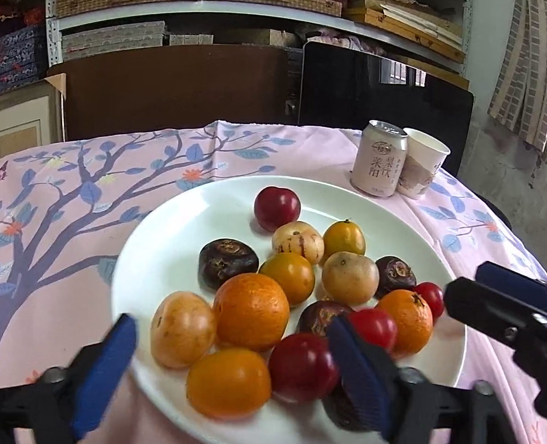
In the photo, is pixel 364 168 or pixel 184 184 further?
pixel 364 168

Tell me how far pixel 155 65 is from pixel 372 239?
37.24 inches

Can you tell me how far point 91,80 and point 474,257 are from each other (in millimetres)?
1142

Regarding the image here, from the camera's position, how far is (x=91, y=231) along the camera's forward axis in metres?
0.227

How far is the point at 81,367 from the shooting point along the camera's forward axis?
2.45 inches

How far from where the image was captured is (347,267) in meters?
0.185

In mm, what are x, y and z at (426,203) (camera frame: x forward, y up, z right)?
(372, 30, 222)

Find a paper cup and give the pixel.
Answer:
(420, 170)

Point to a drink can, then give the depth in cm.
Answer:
(379, 164), 33.9 cm

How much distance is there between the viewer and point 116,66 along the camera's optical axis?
0.786 m

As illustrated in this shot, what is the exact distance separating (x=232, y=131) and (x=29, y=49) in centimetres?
102.5

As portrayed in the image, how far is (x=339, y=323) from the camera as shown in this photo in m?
0.107

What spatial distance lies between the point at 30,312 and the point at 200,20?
116.9cm

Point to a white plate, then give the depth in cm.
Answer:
[162, 235], 21.0 cm

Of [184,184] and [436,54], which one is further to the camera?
[436,54]

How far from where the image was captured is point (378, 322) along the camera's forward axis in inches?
5.53

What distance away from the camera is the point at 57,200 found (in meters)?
0.256

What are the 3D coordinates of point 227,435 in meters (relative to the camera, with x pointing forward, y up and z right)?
(0.100, -0.094, -0.017)

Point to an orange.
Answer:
(228, 382)

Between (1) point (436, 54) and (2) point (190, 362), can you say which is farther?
(1) point (436, 54)

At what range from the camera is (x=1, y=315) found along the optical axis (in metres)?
0.137
